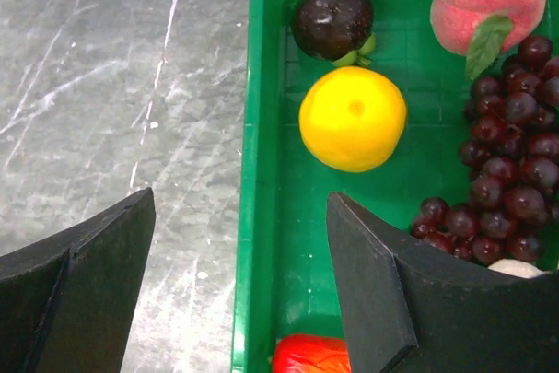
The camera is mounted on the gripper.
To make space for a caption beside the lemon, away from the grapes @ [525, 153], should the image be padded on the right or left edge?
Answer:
Left.
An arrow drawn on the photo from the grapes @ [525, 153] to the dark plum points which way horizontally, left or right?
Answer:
Left.
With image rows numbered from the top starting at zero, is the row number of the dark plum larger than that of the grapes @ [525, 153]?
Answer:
No.
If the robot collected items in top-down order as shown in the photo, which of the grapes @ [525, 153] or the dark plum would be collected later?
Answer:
The grapes.
